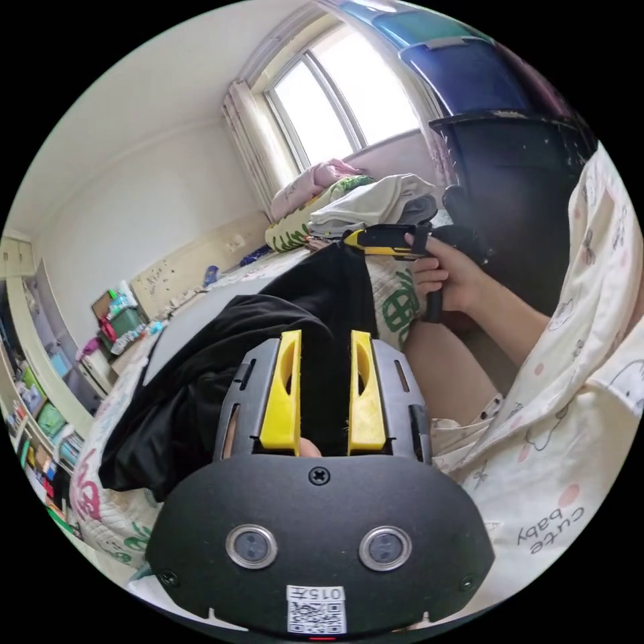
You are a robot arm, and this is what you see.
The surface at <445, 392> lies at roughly forty-two centimetres from the camera.
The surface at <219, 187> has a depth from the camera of two hundred thirty-four centimetres.
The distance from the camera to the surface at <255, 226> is two hundred ninety-four centimetres.
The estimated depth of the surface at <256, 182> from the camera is two hundred forty centimetres.
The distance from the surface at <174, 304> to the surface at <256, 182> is two hundred twenty-six centimetres.
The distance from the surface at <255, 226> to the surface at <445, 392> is three hundred fifty-six centimetres.
